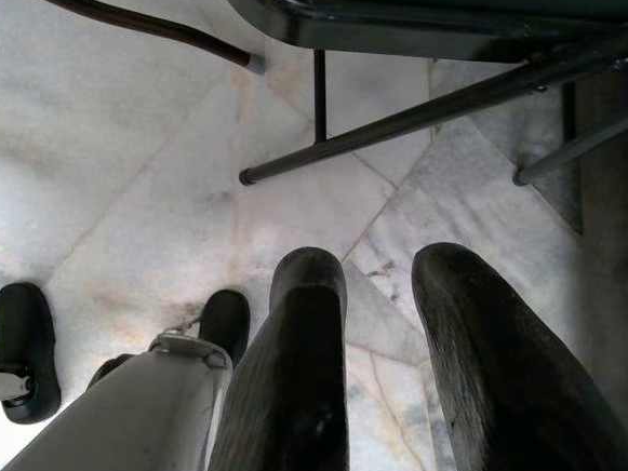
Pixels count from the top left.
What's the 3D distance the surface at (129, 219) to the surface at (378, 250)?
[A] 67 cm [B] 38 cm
[B] 38 cm
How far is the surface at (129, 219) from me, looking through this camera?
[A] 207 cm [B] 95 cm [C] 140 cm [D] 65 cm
[D] 65 cm
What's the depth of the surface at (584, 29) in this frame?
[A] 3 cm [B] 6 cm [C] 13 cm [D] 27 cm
[D] 27 cm
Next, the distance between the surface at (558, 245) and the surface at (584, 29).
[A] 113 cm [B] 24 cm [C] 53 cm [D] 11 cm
[C] 53 cm
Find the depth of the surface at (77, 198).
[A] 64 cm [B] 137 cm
[A] 64 cm
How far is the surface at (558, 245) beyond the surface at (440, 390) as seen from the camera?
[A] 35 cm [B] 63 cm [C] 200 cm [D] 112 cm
[B] 63 cm
